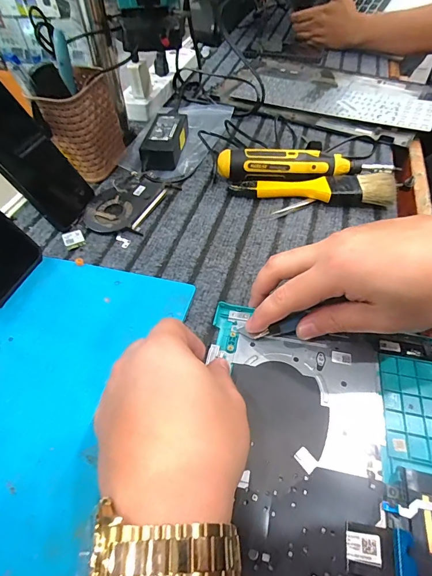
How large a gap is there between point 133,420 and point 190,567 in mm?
66

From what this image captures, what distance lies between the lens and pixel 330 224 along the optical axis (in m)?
0.399

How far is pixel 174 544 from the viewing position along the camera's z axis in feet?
0.446

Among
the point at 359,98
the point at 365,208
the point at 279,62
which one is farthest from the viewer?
the point at 279,62

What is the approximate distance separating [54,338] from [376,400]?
269mm

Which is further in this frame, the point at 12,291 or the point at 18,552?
the point at 12,291

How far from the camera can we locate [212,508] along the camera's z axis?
148 millimetres

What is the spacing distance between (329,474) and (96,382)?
183 mm

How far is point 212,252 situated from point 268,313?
0.128 metres

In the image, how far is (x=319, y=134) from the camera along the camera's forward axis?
0.534m

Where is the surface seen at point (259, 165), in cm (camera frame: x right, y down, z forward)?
(5.4, -15.2, 43.0)

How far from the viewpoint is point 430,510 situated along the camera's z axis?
21.9 centimetres

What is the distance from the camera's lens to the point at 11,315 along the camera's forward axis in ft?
1.061

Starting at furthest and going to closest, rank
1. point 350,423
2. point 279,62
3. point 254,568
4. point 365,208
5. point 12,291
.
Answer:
point 279,62 > point 365,208 > point 12,291 > point 350,423 > point 254,568

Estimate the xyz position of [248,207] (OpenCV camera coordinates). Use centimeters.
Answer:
(3.9, -9.7, 42.2)

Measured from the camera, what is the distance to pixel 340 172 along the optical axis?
43.5cm

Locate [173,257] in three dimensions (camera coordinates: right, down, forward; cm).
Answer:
(-4.5, -3.2, 37.1)

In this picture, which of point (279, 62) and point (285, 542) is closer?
point (285, 542)

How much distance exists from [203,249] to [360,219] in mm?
187

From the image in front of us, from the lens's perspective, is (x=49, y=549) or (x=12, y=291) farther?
(x=12, y=291)

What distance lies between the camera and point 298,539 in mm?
210

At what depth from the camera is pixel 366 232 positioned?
0.243m

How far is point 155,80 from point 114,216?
0.353 metres
